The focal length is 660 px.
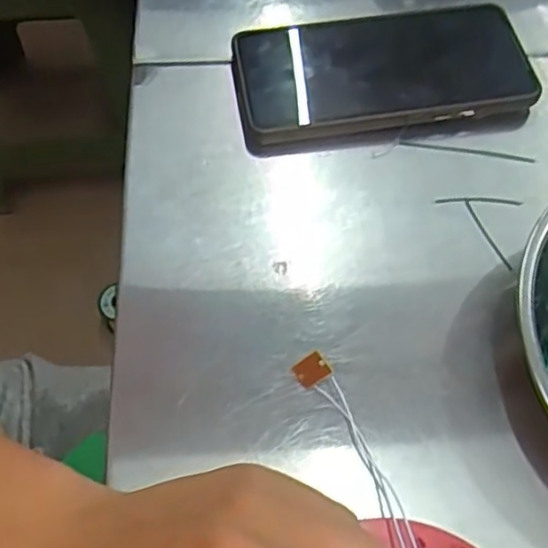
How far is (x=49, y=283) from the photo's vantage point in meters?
1.26

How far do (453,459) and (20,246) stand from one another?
1.10m

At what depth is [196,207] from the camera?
1.100 ft

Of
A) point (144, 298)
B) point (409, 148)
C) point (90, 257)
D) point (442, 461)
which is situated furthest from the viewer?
point (90, 257)

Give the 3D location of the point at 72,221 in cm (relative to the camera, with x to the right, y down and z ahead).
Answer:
(-37.1, -9.7, 122.7)

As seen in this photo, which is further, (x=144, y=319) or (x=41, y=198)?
(x=41, y=198)

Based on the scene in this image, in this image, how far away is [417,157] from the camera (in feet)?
1.15

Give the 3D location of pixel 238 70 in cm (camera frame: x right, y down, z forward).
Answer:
(-2.0, -11.4, 36.7)

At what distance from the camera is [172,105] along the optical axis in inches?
14.38

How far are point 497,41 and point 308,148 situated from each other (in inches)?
5.08

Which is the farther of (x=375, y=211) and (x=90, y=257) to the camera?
(x=90, y=257)

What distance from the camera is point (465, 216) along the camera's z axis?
0.34m

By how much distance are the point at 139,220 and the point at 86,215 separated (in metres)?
0.95

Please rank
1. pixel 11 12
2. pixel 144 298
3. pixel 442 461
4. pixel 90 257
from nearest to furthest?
pixel 442 461, pixel 144 298, pixel 11 12, pixel 90 257

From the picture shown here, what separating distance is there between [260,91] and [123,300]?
136 mm

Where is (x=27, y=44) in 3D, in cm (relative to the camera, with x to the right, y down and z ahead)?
(-51.5, -48.0, 138.8)

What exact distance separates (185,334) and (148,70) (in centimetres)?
16.4

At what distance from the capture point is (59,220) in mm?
1231

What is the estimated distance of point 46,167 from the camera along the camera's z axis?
122.5cm

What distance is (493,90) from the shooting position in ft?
1.17

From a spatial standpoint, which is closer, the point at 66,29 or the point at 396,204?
the point at 396,204

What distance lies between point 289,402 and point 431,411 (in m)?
0.06

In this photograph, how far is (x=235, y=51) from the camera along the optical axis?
1.228ft
